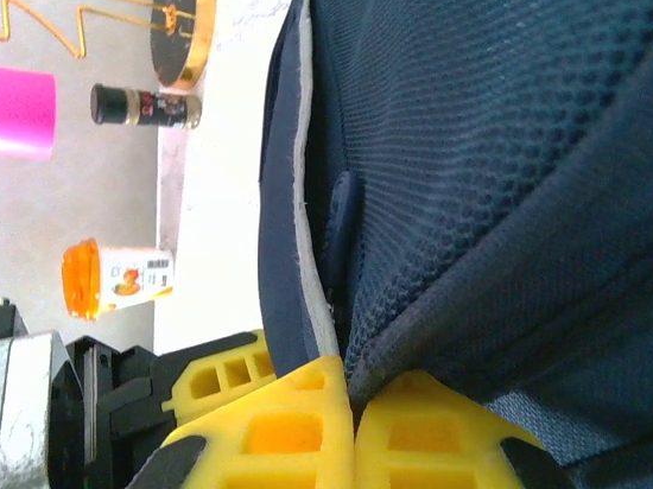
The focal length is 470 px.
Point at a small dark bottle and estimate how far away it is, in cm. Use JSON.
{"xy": [124, 106], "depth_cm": 47.5}
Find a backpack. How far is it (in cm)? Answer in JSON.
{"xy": [496, 159], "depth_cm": 6.6}
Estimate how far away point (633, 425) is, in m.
0.09
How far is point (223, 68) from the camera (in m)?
0.48
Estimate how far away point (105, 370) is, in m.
0.18
